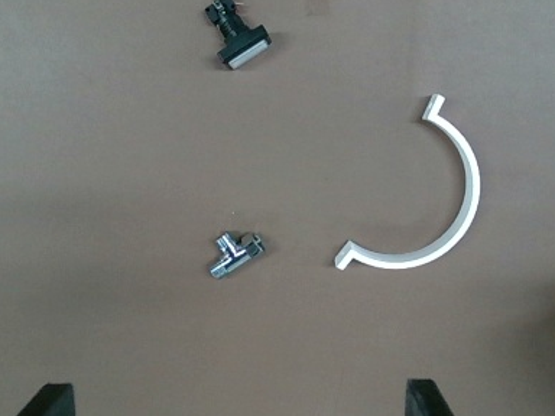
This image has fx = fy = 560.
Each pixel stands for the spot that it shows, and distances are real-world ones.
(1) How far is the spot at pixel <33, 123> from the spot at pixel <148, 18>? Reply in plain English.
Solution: I get 15.6 centimeters.
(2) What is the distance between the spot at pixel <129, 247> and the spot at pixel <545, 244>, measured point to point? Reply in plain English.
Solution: ~42.3 centimeters
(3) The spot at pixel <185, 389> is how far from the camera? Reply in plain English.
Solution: Depth: 60.3 centimeters.
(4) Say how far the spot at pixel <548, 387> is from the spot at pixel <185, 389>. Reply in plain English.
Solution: It comes to 38.3 centimeters.
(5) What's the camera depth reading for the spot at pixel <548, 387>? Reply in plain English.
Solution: 59.4 centimeters, roughly.
